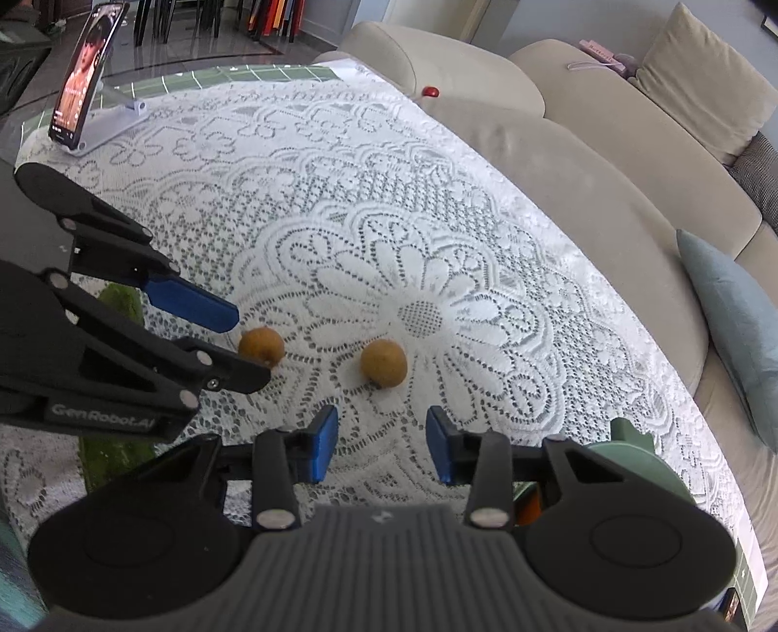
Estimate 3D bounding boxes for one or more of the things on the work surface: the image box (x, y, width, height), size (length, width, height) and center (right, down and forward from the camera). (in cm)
brown round fruit: [360, 339, 47, 48]; [2.4, 2.2, 2.2]; [-0.4, 3.0, 20.7] cm

